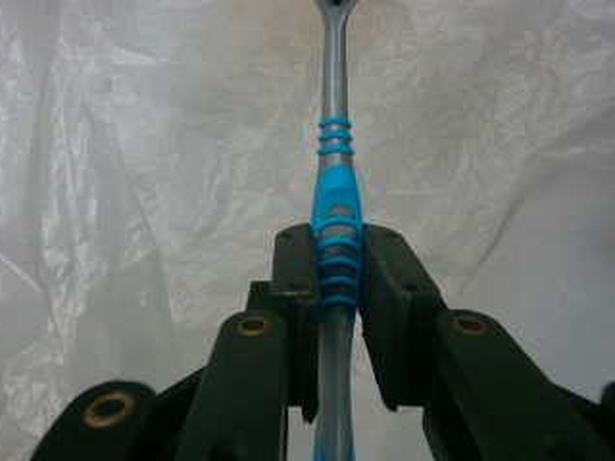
The toothbrush at (335,183) is how far from the camera? -> 3.7 inches
distance camera the spot at (145,121) -> 8.9 inches
How much farther off is the spot at (548,127) than the spot at (73,394)? -> 1.8 inches
whether the spot at (270,339) is farther from the viewer than the spot at (469,70)
Yes or no? -> no
Depth of the spot at (191,310) from the viewer? -> 7.7 inches
